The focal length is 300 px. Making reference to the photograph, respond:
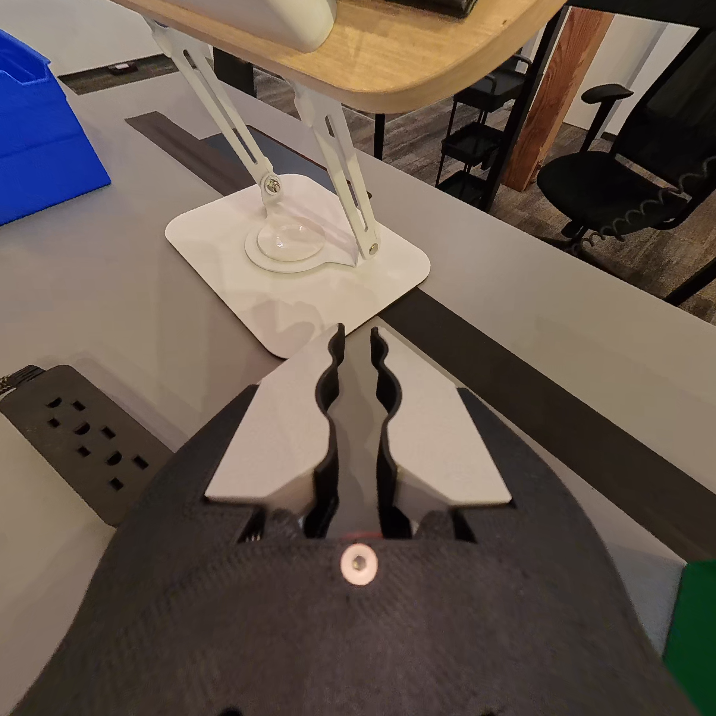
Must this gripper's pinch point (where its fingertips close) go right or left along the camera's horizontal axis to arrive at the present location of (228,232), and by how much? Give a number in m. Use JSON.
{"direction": "left", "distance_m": 0.127}

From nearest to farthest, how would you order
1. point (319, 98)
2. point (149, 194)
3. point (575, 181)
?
point (319, 98) → point (149, 194) → point (575, 181)

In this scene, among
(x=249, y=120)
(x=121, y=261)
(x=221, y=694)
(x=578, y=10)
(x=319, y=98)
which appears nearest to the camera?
(x=221, y=694)

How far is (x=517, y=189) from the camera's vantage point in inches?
89.56

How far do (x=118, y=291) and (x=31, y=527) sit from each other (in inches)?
6.95

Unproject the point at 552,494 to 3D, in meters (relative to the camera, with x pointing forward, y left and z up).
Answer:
(0.065, -0.042, -0.030)

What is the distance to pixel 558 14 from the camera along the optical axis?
1.125 meters

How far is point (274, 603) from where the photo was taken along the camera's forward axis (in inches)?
1.77

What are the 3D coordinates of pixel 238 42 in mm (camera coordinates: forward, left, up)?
(113, 45, 119)

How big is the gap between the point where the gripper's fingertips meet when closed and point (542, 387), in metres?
0.145

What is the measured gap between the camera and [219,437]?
0.251 ft

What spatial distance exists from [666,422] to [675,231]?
111.07 inches

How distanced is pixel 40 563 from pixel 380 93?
257mm

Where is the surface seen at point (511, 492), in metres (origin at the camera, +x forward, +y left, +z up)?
(0.065, -0.033, -0.029)

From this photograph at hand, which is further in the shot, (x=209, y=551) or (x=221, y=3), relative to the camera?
(x=221, y=3)

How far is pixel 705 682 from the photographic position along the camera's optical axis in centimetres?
11.6

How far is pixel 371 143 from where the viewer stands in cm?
267.6

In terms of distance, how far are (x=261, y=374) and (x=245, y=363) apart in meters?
0.017

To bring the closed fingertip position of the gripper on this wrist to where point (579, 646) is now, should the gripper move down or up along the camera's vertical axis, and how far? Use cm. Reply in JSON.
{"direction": "down", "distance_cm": 5.5}

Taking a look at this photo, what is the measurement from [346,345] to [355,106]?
5.86 inches

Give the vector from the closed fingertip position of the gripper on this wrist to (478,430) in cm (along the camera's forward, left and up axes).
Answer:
(-7.2, -3.2, -3.4)

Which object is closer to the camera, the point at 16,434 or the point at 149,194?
the point at 16,434

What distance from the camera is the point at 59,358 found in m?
0.219

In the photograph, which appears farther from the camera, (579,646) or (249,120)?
(249,120)

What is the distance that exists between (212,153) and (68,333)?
28.9 centimetres

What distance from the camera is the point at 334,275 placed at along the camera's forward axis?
262mm

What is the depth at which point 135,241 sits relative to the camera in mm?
291
